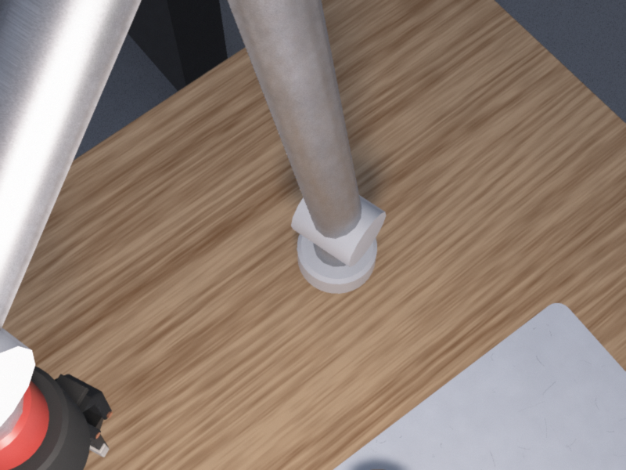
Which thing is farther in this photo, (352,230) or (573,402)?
(573,402)

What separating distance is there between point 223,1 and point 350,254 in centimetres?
150.7

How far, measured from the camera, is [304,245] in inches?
37.69

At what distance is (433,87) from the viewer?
107.1 centimetres

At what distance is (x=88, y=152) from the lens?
1039 mm

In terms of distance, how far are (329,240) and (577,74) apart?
57.51 inches

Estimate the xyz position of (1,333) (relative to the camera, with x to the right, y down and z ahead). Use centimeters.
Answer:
(-12.9, 4.1, 39.9)

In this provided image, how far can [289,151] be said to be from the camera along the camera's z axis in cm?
67.2

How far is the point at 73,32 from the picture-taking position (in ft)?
1.089

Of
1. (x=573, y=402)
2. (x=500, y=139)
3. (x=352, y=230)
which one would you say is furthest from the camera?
(x=500, y=139)

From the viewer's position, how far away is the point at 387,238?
39.31 inches

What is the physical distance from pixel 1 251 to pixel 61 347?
609 mm

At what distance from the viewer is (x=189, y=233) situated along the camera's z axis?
1.001m

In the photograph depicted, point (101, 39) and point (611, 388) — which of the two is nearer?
point (101, 39)

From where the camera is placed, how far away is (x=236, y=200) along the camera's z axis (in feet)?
3.334

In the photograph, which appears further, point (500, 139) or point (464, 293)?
point (500, 139)

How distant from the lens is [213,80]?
3.528 feet

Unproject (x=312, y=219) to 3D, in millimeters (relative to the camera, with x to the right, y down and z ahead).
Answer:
(0, -13, 850)

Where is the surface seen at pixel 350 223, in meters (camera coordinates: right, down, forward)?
(0.033, -0.010, 0.847)

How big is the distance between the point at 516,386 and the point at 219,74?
0.469m

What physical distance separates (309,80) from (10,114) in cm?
23.9

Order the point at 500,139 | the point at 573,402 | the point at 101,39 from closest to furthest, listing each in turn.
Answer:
the point at 101,39, the point at 573,402, the point at 500,139

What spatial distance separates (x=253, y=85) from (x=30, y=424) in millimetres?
654
